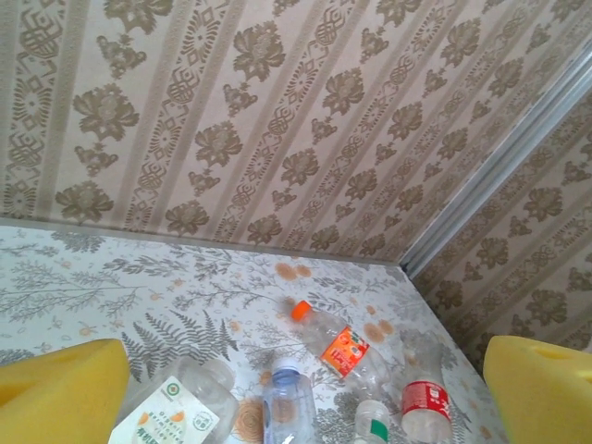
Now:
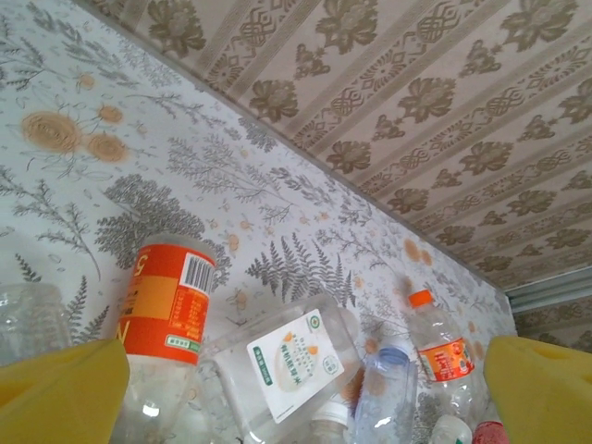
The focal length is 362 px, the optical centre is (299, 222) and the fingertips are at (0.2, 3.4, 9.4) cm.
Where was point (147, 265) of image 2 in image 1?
out of view
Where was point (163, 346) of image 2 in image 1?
out of view
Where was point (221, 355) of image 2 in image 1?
out of view
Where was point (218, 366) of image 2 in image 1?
out of view
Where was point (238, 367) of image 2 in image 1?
out of view
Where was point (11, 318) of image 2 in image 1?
out of view
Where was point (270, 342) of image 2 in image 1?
[122, 434]
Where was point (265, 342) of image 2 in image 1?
[116, 437]
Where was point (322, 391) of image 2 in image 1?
out of view
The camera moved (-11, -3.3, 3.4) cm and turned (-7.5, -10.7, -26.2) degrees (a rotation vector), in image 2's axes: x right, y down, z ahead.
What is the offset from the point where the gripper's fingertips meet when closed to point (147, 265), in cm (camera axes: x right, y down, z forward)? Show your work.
Match in image 1: out of view, so can't triangulate
Estimated depth ≈ 24.9 cm
Right of the camera = (x - centre x) * depth / focal length = (147 - 299) * 24.9 / 362 = -10.5 cm
Down from the camera = (y - centre y) * depth / focal length = (265 - 222) * 24.9 / 362 = 3.0 cm
Offset = (right, down, depth) - fingertips = (-10.5, 3.0, 24.9) - (0.2, 3.4, 9.4) = (-10.7, -0.4, 15.5) cm
Between the fingers? no
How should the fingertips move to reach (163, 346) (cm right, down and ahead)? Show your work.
Match in image 1: out of view, so can't triangulate
Estimated depth ≈ 22.5 cm
Right of the camera = (x - centre x) * depth / focal length = (163 - 299) * 22.5 / 362 = -8.5 cm
Down from the camera = (y - centre y) * depth / focal length = (346 - 222) * 22.5 / 362 = 7.7 cm
Offset = (right, down, depth) - fingertips = (-8.5, 7.7, 22.5) - (0.2, 3.4, 9.4) = (-8.7, 4.3, 13.1) cm
Between the fingers? no
